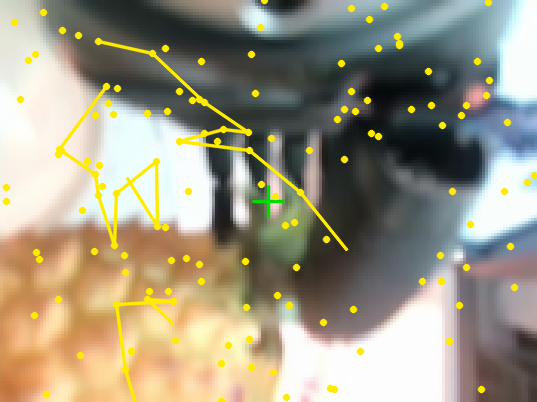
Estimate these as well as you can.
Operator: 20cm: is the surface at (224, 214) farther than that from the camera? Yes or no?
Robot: No
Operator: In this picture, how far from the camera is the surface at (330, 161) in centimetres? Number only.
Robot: 5.9
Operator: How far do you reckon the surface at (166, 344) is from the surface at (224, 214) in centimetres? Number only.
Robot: 6.1
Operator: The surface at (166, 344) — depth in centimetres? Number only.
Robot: 7.4
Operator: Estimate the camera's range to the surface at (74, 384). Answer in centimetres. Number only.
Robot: 6.3
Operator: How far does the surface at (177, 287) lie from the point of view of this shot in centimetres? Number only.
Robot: 7.8
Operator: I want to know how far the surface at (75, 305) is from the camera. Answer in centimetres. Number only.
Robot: 6.5
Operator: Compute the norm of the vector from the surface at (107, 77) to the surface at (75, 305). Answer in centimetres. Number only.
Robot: 5.6
